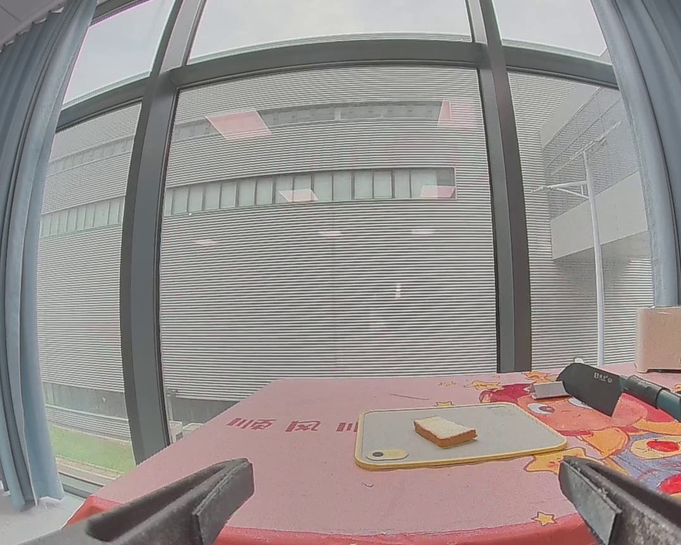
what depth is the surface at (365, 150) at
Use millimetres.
I'd estimate 1280 millimetres.
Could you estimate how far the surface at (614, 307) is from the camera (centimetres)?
Roughly 103.4 centimetres from the viewpoint.
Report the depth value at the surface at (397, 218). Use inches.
Estimated at 48.6 inches.
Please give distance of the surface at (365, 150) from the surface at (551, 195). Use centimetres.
~76.5 centimetres
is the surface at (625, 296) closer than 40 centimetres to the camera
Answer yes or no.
No.
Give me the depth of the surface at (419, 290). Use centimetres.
It's about 119.2 centimetres away.
